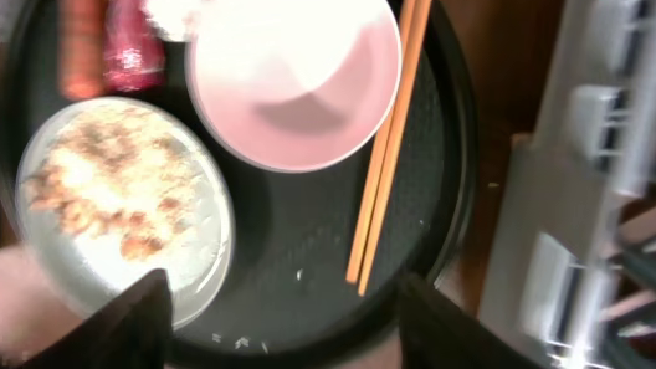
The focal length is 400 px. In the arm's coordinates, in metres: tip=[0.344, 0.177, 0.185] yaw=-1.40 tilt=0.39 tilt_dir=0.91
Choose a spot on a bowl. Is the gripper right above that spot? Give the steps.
Bowl: pixel (293, 60)
Spot straight below the gripper: (352, 158)
Error right in the image ≈ -0.041 m
Error up in the image ≈ 0.065 m
Image right, in the arm's axes = (cos(yaw), sin(yaw)) = (cos(-1.40), sin(-1.40)) = (0.170, -0.985)
Image up, in the arm's axes = (-sin(yaw), cos(yaw)) = (0.985, 0.170)
Move = error right × image right + error up × image up = -0.041 × (0.170, -0.985) + 0.065 × (0.985, 0.170) = (0.057, 0.051) m
New position = tip + move = (0.344, 0.177) + (0.057, 0.051) = (0.401, 0.228) m
Distance to move = √(0.057² + 0.051²) = 0.076 m
Lined up (within 0.02 m)? 0.076 ≥ 0.02, so no
